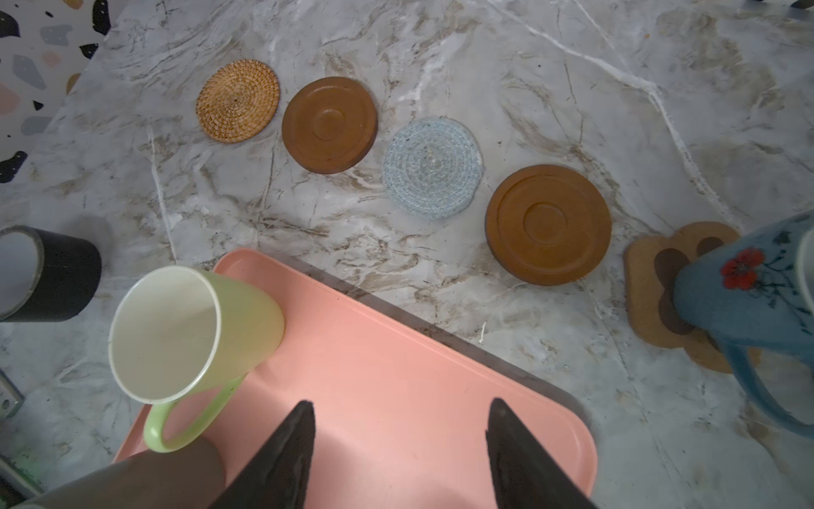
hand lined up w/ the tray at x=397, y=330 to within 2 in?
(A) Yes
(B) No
B
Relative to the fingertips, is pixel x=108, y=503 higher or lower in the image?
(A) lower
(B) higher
A
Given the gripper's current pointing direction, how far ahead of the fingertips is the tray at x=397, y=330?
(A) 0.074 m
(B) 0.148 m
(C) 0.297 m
B
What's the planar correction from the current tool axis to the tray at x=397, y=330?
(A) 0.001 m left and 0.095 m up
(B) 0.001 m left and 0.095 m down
B
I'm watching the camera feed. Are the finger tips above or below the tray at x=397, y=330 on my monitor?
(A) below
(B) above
A
